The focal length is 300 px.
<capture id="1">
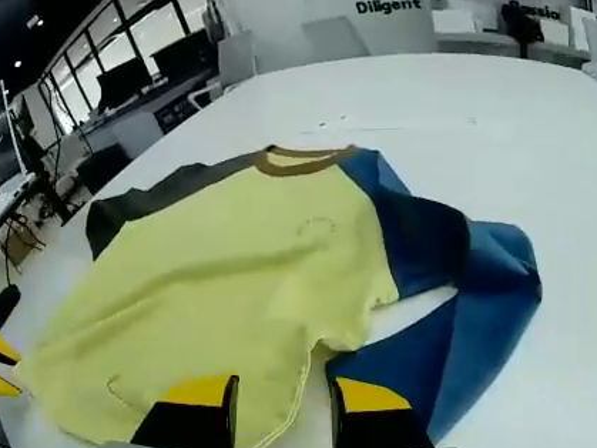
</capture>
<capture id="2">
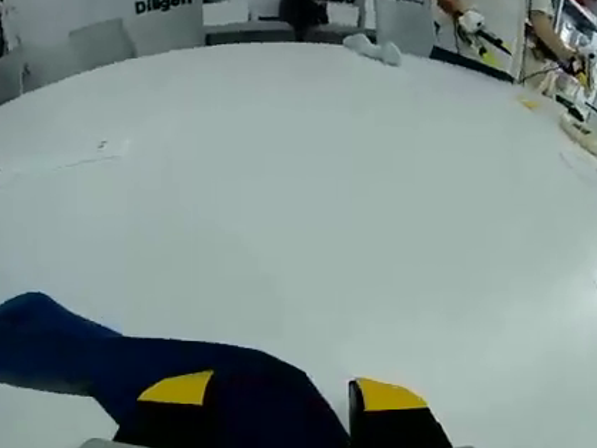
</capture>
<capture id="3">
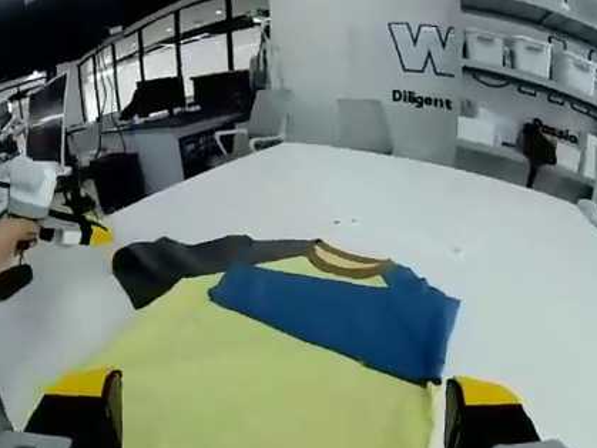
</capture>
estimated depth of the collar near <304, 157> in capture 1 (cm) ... 38.2
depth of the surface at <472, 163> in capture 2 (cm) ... 31.3
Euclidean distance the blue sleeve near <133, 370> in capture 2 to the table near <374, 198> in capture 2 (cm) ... 21.4
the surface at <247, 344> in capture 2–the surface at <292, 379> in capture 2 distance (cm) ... 3.9
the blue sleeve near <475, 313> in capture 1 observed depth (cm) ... 16.2
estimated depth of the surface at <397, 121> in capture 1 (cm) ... 41.2
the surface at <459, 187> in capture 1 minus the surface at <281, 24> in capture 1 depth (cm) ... -187.9
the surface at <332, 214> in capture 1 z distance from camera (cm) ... 27.3
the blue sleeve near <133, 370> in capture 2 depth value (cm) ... 11.3
